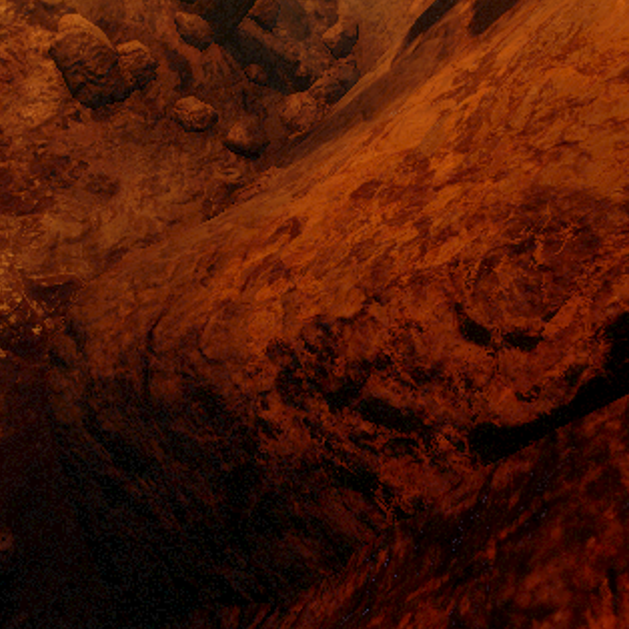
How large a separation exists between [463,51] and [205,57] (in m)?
1.42

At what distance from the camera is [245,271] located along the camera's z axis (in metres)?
1.71

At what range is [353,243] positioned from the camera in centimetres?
155

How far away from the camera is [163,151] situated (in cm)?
276

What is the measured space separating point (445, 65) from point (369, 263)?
123 centimetres

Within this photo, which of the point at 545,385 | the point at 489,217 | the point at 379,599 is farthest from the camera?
the point at 489,217

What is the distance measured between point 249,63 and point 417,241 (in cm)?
240

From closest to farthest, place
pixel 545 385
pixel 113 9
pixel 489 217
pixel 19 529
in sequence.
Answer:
pixel 545 385
pixel 489 217
pixel 19 529
pixel 113 9

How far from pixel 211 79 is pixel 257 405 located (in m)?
2.17

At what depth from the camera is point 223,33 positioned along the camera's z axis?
3.08 metres

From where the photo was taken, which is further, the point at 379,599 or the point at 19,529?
the point at 19,529

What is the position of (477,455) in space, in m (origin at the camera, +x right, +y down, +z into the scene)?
(0.26, 0.22, 1.09)

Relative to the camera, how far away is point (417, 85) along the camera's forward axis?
2333 millimetres

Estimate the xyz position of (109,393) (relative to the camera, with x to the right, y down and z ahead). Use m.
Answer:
(-0.60, 0.22, 1.83)

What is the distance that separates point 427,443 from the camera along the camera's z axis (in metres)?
1.17

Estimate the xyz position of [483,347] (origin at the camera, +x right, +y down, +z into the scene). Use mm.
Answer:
(267, 47, 1082)

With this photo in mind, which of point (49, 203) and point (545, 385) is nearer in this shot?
point (545, 385)

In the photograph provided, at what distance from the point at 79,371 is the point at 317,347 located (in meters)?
0.93

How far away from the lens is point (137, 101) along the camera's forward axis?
9.13 ft

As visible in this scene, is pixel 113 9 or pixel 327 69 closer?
pixel 113 9

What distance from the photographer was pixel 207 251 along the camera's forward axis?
1.91m

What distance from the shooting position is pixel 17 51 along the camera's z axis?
2490 mm

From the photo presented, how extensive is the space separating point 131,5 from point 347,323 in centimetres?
232
